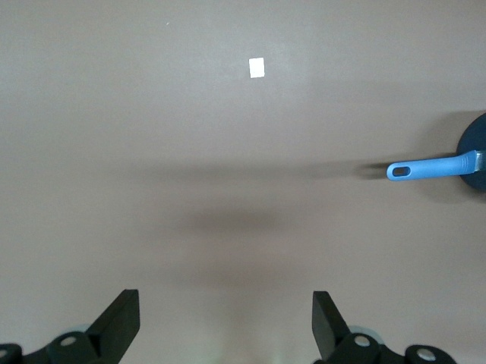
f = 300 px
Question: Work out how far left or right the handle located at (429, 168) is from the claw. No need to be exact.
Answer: right 30 cm

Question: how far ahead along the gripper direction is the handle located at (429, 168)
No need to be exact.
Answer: 30 cm

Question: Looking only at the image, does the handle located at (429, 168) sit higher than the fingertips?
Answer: yes

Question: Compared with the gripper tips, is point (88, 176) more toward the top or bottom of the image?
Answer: top

